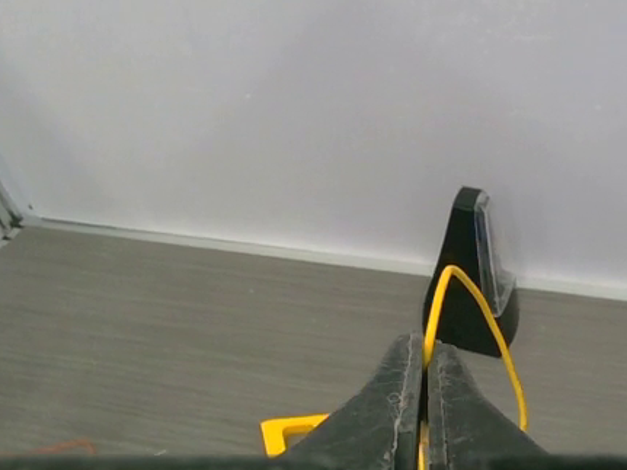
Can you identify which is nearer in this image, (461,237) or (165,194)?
(461,237)

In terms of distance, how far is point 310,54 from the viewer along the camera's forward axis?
749 millimetres

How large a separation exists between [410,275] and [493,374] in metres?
0.20

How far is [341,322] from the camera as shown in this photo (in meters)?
0.81

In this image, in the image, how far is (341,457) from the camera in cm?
7.8

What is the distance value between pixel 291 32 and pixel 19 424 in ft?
1.79

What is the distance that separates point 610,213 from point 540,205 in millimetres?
85

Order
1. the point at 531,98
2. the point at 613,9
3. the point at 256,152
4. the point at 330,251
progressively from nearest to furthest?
the point at 613,9, the point at 531,98, the point at 256,152, the point at 330,251

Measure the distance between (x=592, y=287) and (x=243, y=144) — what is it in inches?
19.66

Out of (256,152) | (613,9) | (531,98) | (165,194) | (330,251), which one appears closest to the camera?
(613,9)

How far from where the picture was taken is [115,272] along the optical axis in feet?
3.18

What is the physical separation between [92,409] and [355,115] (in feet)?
1.52

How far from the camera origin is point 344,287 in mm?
862

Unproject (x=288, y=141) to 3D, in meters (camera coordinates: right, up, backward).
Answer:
(-0.027, 0.118, -0.840)

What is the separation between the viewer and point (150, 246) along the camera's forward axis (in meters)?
1.00

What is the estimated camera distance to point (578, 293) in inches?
30.67

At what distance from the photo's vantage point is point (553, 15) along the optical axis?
611 mm

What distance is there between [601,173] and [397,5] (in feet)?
0.97

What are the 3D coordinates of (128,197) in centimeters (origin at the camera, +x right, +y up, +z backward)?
(-26.9, 5.4, -102.1)

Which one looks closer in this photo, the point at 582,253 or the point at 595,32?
the point at 595,32

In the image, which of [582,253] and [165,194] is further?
[165,194]

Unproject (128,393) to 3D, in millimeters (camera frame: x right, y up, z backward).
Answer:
(-214, -189, -787)

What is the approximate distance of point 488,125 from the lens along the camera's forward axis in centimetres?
71.4
